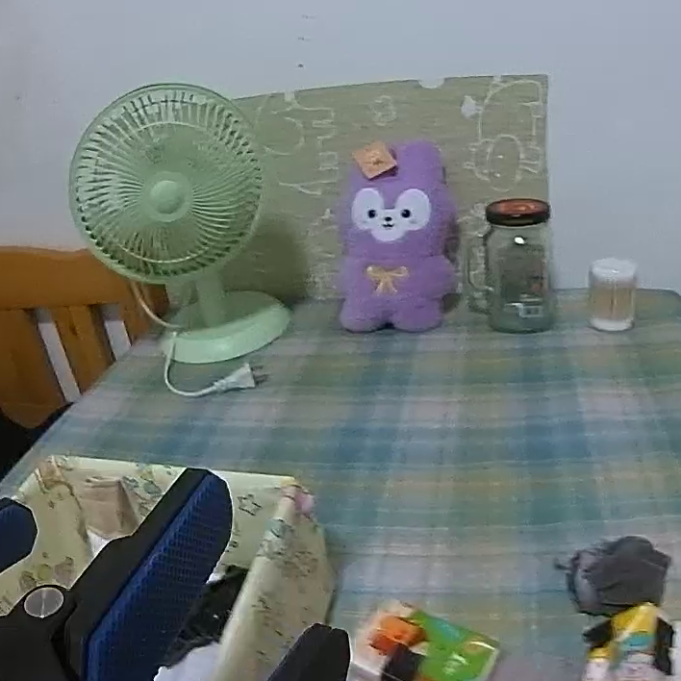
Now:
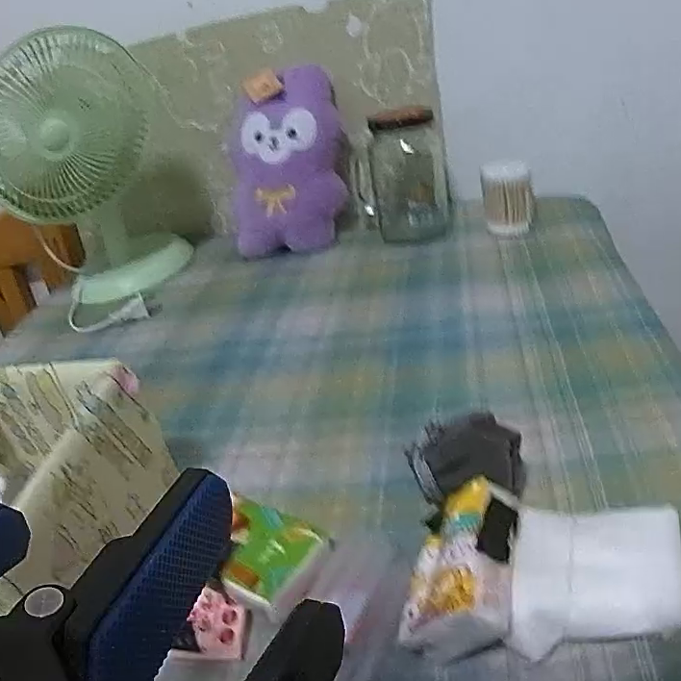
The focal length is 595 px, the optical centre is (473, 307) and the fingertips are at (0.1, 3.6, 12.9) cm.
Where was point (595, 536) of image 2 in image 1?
out of view
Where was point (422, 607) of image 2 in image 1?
out of view
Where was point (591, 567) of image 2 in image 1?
out of view
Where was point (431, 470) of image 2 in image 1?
[593, 589]
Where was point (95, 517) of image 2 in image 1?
[282, 635]
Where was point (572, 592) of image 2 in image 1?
out of view
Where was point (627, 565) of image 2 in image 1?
out of view
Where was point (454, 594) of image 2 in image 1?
out of view
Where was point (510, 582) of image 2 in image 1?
out of view
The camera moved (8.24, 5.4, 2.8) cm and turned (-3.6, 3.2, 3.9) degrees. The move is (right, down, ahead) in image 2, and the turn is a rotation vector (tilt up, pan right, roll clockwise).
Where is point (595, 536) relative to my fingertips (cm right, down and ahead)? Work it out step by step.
Same point in image 1: out of view, so can't triangulate
Estimated depth ≈ 25.2 cm
Right of the camera ≈ 5.5 cm
Down from the camera ≈ 10.4 cm
Offset = (right, down, depth) − fingertips = (5.5, 10.4, 25.2) − (0.1, 3.6, 12.9) = (5.4, 6.8, 12.3) cm
Between the fingers? no
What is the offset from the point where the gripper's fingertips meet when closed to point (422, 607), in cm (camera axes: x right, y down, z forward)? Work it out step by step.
Same point in image 1: out of view, so can't triangulate
Estimated depth ≈ 22.5 cm
Right of the camera ≈ -2.1 cm
Down from the camera ≈ 12.5 cm
Offset = (right, down, depth) − fingertips = (-2.1, 12.5, 22.5) − (0.1, 3.6, 12.9) = (-2.2, 8.9, 9.6) cm
Between the fingers? no
